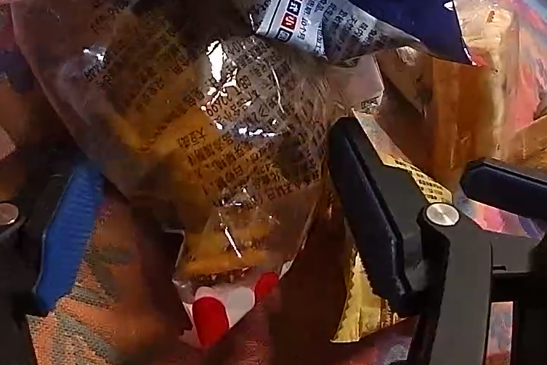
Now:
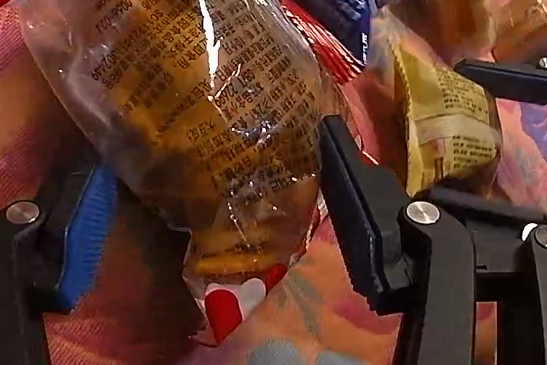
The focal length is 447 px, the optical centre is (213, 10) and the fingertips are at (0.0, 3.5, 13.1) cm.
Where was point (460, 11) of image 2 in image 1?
[461, 132]
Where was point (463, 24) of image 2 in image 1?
[461, 150]
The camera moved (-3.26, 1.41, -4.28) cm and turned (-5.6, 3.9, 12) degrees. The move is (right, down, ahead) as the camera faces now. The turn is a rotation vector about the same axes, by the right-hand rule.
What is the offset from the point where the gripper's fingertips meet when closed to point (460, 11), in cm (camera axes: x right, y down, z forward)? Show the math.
Match in image 1: (461, 132)
Lens distortion: too large to triangulate
Depth by eye ≈ 21.7 cm
Right of the camera ≈ 13.4 cm
Down from the camera ≈ 0.0 cm
Offset = (right, down, depth) - fingertips = (13.4, 0.0, 21.7) - (0.0, 3.5, 13.1) = (13.4, -3.5, 8.6) cm
Is that point where the fingertips would close? no
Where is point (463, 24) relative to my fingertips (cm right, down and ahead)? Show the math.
Match in image 1: (461, 150)
Lens distortion: too large to triangulate
Depth by eye ≈ 21.9 cm
Right of the camera ≈ 13.7 cm
Down from the camera ≈ 0.7 cm
Offset = (right, down, depth) - fingertips = (13.7, 0.7, 21.9) - (0.0, 3.5, 13.1) = (13.7, -2.8, 8.8) cm
Is that point where the fingertips would close? no
